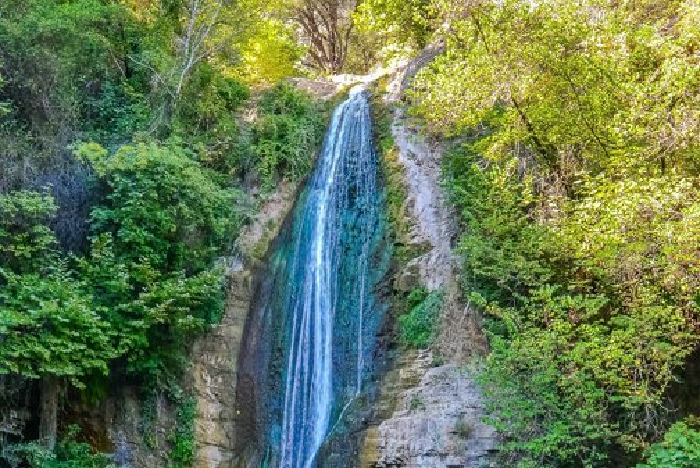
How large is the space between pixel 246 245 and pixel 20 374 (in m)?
6.23

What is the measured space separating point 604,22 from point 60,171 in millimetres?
11539

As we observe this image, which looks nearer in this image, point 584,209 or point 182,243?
point 584,209

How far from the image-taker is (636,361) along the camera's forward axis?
12717 millimetres

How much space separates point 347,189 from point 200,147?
3656 millimetres

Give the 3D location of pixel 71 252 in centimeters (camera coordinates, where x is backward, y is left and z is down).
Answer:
(-1689, 567, 40)

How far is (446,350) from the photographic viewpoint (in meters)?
16.2

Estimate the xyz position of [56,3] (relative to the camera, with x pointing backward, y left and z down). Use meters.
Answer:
(-20.67, 7.05, -5.44)

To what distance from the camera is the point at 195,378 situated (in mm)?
17343

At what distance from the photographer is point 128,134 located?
64.4 ft

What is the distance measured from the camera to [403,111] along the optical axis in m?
22.4

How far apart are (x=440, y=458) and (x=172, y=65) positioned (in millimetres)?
12064

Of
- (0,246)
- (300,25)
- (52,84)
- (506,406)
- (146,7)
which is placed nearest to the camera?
(506,406)

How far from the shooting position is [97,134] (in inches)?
771

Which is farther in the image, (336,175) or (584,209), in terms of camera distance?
(336,175)

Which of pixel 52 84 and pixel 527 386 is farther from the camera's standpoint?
pixel 52 84

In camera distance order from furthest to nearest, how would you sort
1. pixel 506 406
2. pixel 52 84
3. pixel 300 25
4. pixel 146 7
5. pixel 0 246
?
pixel 300 25 → pixel 146 7 → pixel 52 84 → pixel 0 246 → pixel 506 406

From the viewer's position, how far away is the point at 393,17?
29.9m

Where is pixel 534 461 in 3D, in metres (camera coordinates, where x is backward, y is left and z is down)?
(-13.22, -2.98, 3.70)

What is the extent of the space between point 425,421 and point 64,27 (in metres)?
12.0

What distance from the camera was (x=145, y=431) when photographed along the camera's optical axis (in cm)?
1656

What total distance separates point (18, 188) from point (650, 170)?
1227 centimetres

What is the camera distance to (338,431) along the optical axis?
1578 cm
